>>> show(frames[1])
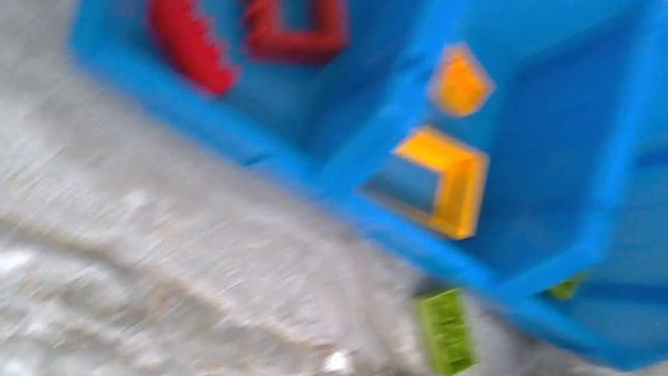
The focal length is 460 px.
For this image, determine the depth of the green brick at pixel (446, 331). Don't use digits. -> fourteen inches
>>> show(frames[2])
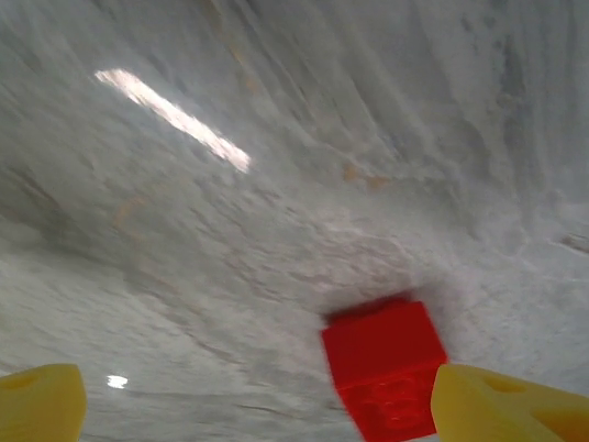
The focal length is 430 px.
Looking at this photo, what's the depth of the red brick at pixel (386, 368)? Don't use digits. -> five inches
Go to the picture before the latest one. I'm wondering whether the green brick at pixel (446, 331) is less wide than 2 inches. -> yes
